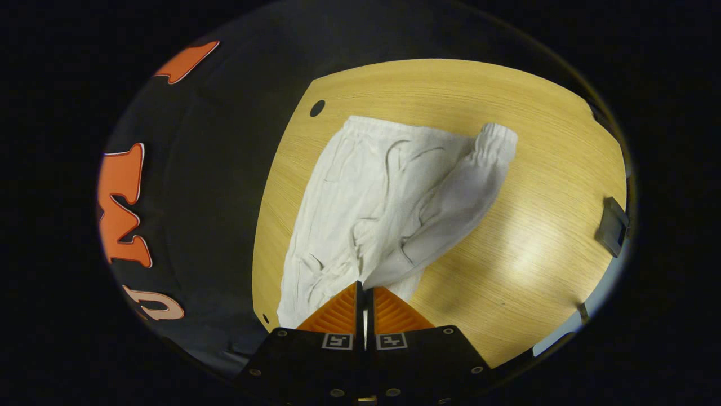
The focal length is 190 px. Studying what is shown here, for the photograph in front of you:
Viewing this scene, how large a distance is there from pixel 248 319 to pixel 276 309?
1.096 ft

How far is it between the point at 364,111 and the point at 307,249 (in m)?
0.301

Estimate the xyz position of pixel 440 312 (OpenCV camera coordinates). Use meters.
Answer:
(0.094, 0.142, 0.166)

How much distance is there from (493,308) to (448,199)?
15.2 centimetres

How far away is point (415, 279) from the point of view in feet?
0.613

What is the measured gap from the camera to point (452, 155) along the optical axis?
0.174 meters

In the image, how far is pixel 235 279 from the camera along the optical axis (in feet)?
1.654

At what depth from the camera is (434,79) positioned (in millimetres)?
201

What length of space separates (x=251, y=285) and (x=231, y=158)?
545 mm

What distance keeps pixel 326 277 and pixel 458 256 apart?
0.662 ft

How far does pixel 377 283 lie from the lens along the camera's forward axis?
5.24 inches

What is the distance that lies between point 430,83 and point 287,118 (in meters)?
0.416

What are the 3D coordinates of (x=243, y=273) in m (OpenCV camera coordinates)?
(-0.442, 0.277, 0.523)

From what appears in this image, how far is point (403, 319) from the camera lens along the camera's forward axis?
80 mm

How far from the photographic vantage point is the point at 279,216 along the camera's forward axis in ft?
1.345

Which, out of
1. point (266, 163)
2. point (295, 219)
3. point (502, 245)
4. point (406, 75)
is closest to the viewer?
point (502, 245)

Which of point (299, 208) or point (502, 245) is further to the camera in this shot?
point (299, 208)

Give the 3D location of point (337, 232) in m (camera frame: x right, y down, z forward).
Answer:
(-0.036, 0.043, 0.265)

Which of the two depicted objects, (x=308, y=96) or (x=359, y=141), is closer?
(x=359, y=141)

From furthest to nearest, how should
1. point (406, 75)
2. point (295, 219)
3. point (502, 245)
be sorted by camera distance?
1. point (295, 219)
2. point (406, 75)
3. point (502, 245)

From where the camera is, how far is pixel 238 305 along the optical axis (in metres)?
0.502

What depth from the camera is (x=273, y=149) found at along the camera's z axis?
1.509 ft

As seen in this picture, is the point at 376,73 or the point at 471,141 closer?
the point at 471,141
